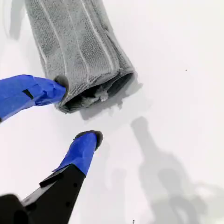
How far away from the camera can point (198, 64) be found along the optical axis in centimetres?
17.3

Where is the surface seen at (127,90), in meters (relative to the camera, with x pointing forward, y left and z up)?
(0.222, -0.016, 0.022)

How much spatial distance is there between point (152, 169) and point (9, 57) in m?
0.35

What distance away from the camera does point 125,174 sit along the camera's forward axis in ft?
0.76

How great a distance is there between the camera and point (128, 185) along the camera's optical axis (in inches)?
9.01

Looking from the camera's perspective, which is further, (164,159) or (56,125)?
(56,125)

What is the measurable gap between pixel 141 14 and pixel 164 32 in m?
0.03

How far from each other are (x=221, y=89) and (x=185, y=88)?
0.03 metres

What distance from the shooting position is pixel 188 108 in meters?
0.18

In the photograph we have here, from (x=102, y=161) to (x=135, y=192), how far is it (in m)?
0.05

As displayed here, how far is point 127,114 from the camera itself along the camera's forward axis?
0.22 meters

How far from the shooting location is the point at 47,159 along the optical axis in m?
0.33

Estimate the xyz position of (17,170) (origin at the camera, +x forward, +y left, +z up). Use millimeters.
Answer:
(394, 176, -109)

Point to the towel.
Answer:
(76, 42)

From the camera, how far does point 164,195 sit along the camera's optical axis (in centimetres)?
20.2

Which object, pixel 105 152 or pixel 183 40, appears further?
pixel 105 152

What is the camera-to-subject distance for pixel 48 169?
0.33 meters
